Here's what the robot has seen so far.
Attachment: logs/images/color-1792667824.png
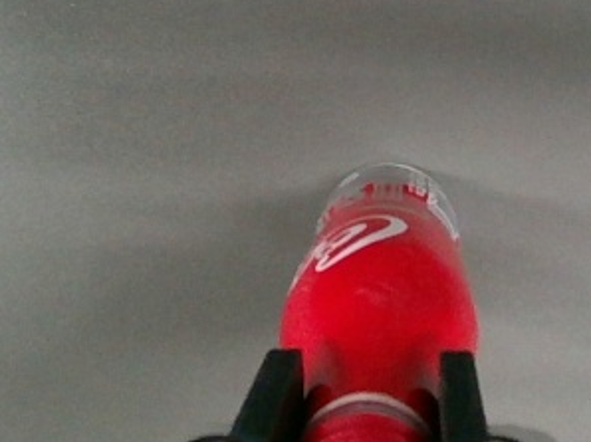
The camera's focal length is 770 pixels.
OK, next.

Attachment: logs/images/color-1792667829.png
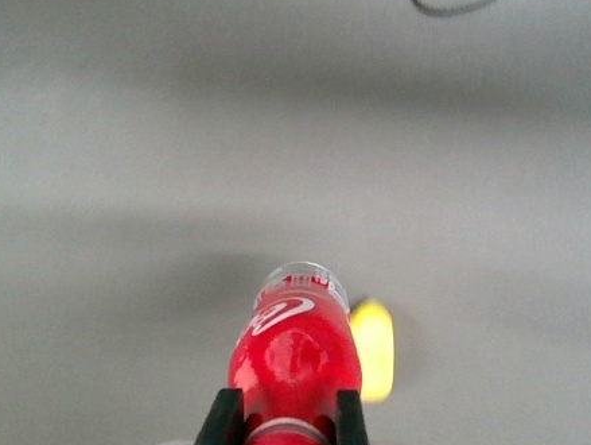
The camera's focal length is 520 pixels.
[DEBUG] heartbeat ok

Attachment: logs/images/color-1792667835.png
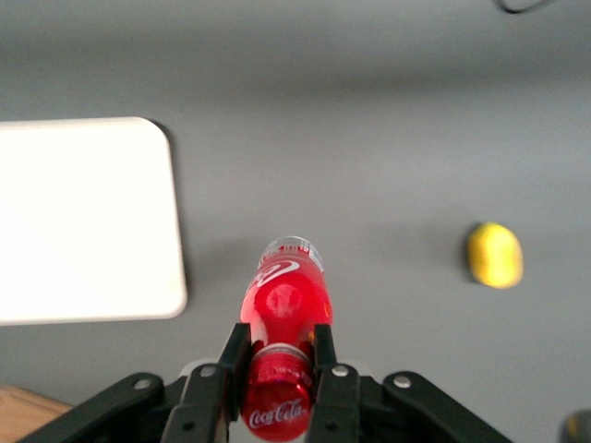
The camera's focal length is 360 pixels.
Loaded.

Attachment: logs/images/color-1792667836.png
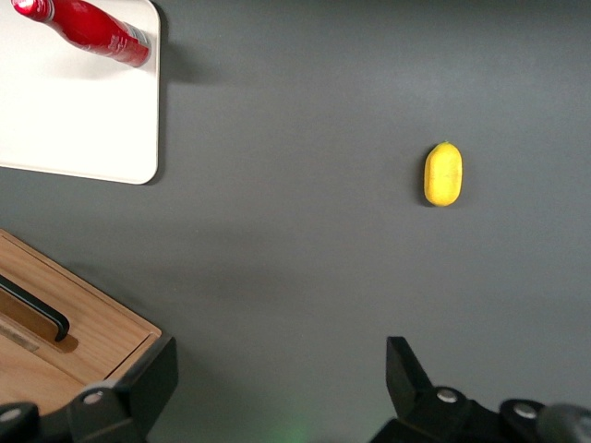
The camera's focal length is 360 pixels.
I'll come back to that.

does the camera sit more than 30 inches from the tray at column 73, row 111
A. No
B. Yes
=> A
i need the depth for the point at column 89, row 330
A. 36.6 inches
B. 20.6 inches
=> B
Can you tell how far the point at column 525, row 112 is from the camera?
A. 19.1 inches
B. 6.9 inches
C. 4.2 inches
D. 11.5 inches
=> A
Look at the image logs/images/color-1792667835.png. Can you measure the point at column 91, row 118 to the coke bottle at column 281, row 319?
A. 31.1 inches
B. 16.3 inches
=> B
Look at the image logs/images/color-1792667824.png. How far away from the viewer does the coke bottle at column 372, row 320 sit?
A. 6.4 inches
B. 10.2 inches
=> A
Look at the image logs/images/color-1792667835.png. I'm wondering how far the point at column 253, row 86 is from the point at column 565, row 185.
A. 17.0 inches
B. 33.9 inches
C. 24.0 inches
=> A
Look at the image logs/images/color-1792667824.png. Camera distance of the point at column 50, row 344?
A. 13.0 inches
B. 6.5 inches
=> A
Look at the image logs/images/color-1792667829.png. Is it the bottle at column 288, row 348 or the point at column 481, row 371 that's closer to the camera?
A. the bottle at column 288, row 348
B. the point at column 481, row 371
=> A
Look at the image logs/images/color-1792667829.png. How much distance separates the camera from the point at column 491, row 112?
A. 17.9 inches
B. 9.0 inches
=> A
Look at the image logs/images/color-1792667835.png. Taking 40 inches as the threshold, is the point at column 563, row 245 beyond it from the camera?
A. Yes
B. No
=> B
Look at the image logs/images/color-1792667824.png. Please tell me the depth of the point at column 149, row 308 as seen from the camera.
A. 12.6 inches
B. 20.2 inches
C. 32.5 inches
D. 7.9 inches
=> A
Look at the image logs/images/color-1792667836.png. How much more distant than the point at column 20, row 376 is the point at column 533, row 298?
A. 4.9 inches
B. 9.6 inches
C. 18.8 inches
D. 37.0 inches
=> A
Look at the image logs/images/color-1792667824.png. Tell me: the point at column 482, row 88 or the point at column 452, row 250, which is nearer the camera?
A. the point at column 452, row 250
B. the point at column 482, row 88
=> A
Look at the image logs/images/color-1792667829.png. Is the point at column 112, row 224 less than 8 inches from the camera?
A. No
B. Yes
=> A
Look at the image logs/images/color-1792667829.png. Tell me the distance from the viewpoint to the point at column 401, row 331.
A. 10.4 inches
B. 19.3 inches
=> B
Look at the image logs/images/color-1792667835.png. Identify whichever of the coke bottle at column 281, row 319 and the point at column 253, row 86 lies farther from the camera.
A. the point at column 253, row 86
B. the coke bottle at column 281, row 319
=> A
